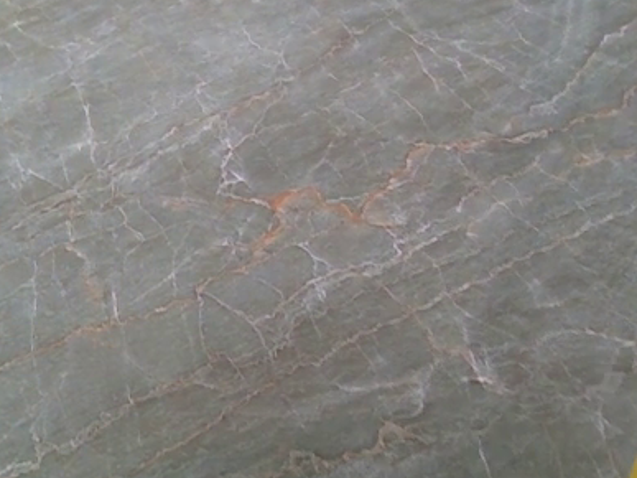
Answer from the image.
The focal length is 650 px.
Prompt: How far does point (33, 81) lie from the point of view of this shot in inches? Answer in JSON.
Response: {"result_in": 10.2}

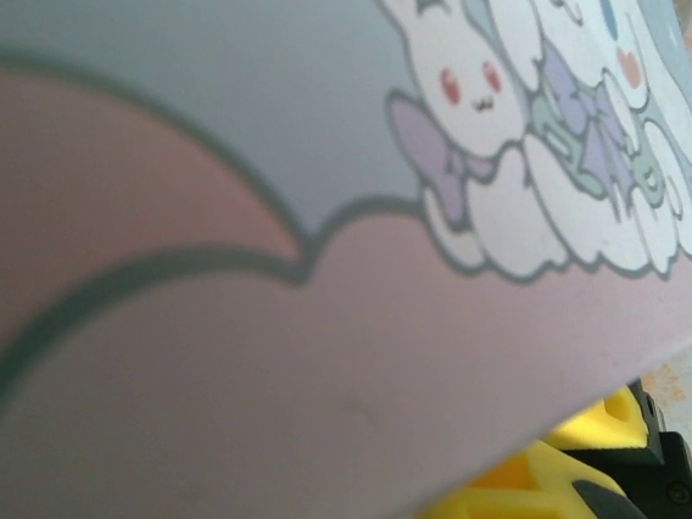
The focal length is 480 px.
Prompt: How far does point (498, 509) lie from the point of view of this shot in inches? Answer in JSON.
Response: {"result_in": 2.3}

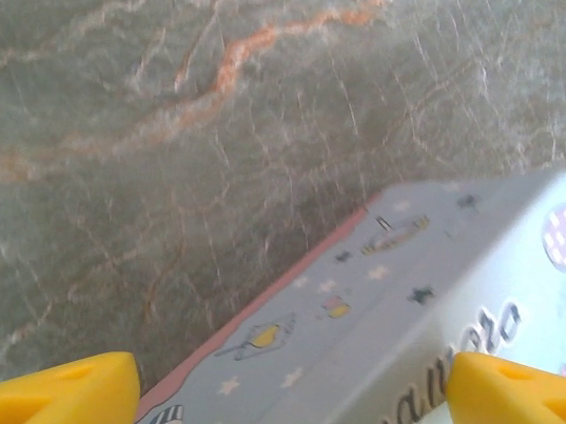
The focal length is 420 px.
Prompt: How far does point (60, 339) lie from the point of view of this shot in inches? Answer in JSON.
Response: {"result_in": 5.0}

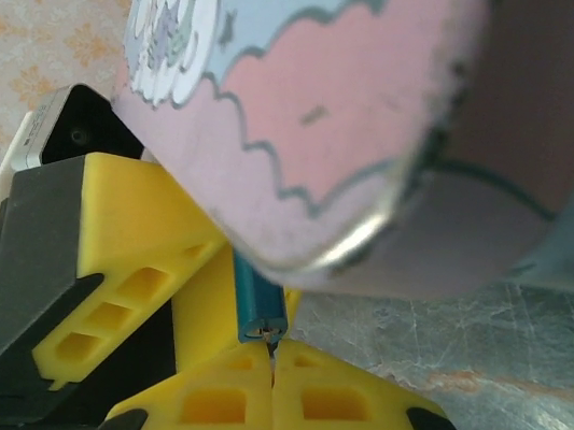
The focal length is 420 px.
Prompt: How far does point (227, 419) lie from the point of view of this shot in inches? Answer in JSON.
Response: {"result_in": 2.9}

